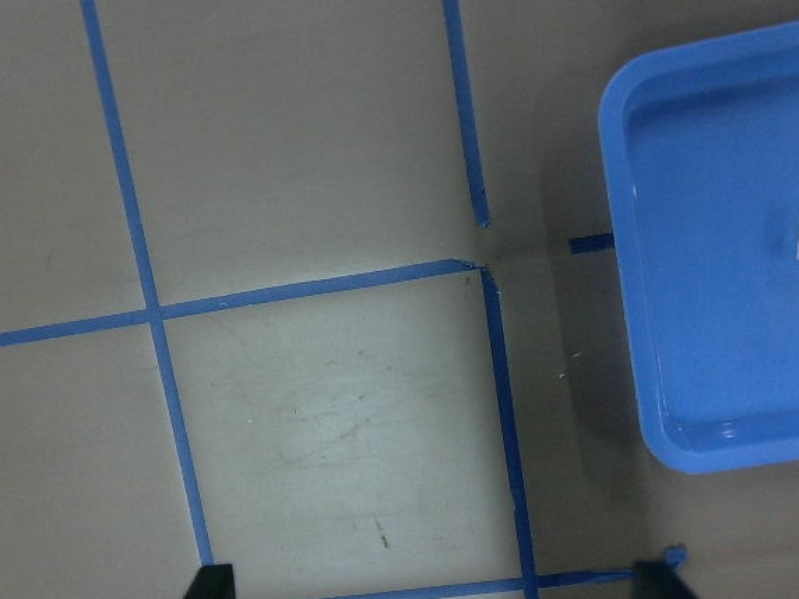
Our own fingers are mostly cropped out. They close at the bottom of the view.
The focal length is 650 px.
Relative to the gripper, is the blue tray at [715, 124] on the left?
no
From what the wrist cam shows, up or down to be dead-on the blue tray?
up
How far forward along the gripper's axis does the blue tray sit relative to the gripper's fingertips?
0.276m
